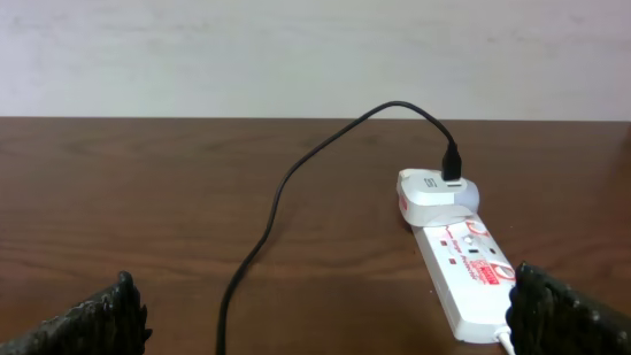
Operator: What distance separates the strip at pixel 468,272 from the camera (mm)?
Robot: 292
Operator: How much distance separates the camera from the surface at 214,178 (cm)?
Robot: 45.7
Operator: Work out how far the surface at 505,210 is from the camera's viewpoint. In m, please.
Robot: 0.409
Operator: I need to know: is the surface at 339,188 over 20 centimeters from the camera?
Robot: yep
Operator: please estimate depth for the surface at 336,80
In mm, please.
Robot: 588
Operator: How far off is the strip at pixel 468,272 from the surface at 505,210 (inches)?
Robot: 6.0
